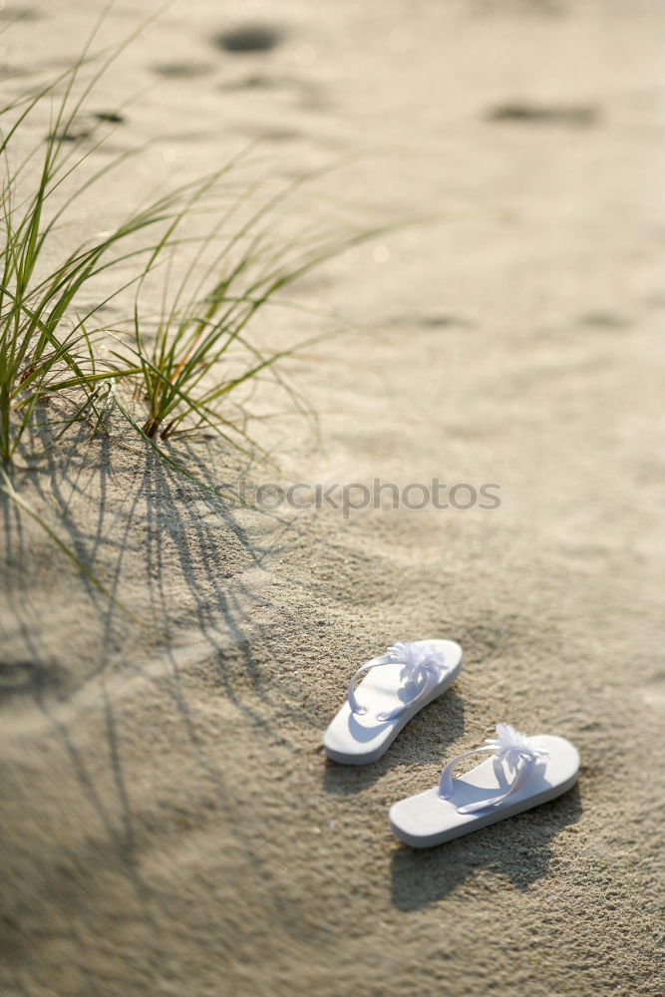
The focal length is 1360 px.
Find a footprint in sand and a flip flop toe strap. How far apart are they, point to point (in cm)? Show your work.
Footprint in sand: pixel (544, 114), depth ≈ 338.6 cm
Flip flop toe strap: pixel (501, 751), depth ≈ 141.9 cm
Gap in the image plane ≈ 126.7 cm
Depth gap = 338.6 − 141.9 = 196.7 cm
Straight-line distance = √(gap in the image plane² + depth gap²) = √(126.7² + 196.7²) = 234.0 cm
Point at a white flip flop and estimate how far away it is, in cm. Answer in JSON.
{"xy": [489, 788], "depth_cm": 140.7}
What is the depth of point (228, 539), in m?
1.55
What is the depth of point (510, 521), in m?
1.94
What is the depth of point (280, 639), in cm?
147.0
